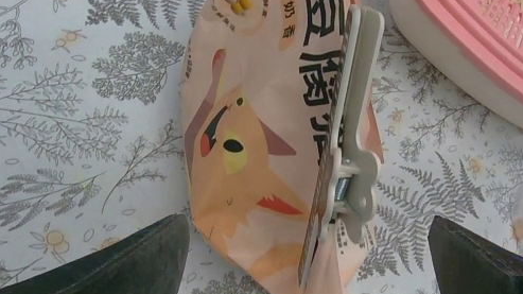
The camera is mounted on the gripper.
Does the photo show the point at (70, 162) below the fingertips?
no
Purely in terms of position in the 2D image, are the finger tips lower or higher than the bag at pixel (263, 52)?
lower
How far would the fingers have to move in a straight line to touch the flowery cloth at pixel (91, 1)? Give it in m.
0.290
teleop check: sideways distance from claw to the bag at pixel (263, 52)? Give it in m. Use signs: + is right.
-0.026
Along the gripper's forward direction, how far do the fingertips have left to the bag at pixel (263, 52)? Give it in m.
0.110
